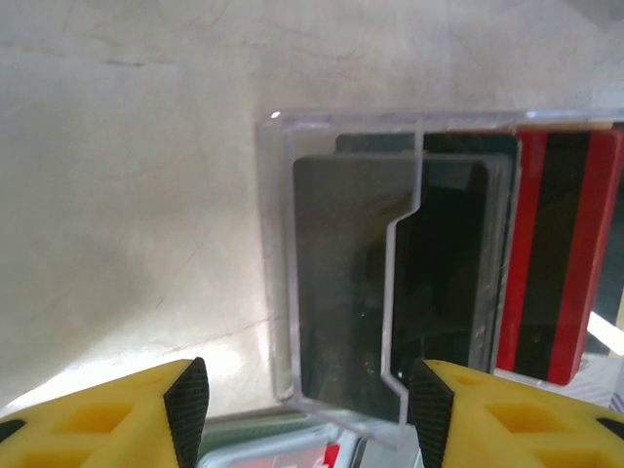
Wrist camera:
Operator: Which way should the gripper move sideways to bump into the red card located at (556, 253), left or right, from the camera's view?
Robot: right
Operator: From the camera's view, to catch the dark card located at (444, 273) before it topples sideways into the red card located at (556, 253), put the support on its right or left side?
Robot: right
